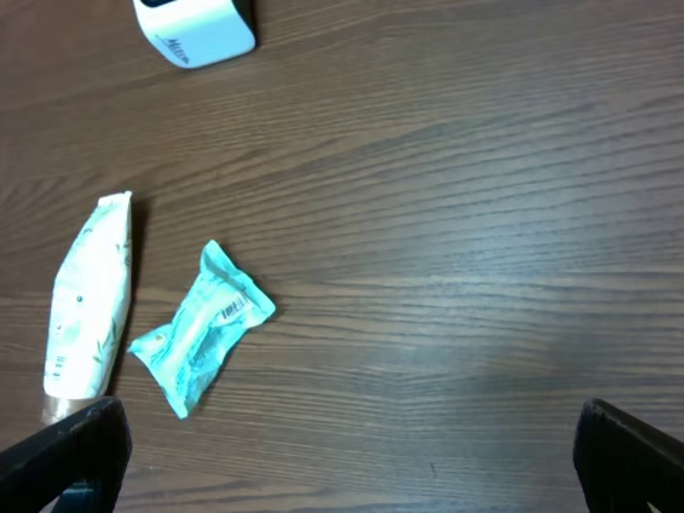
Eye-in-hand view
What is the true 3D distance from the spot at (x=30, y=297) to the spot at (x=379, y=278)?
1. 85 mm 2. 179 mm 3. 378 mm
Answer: 3
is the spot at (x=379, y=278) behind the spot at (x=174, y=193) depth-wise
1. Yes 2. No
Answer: 2
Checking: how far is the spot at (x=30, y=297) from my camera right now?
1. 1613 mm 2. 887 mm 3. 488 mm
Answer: 3
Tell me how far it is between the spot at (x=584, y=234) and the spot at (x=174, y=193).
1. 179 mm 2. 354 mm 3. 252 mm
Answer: 2
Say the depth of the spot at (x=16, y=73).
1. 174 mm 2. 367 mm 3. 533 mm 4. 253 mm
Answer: 3
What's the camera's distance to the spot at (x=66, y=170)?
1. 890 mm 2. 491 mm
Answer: 2
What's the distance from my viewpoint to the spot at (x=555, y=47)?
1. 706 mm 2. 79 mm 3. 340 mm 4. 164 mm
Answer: 3
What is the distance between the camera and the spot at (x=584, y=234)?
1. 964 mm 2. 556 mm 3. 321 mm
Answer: 3
